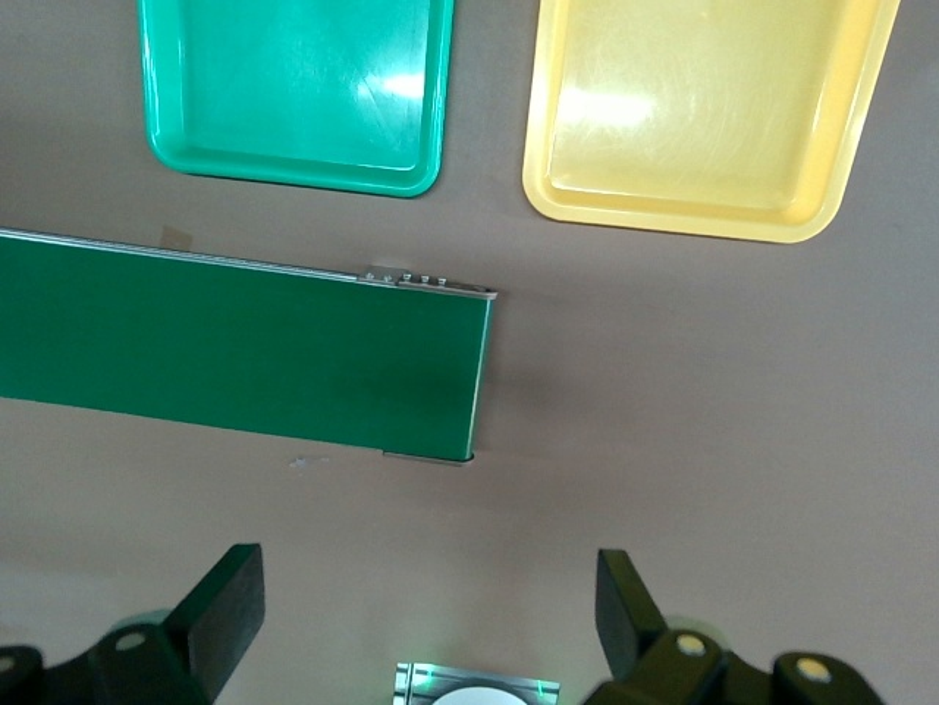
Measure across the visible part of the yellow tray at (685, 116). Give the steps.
Physical span ≈ 26.1 cm
Edges: (532, 90), (861, 123)
Span in the image = √((861 - 532)² + (123 - 90)²) = 331 px
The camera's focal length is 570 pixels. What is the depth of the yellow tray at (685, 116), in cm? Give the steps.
Distance from the camera = focal length × physical span / span in the image = 570 × 26.1 / 331 = 44.9 cm
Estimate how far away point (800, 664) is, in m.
0.098
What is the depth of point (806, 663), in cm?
9.7
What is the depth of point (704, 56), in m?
0.460
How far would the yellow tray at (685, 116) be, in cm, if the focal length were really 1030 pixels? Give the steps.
Distance from the camera = focal length × physical span / span in the image = 1030 × 26.1 / 331 = 81.2 cm
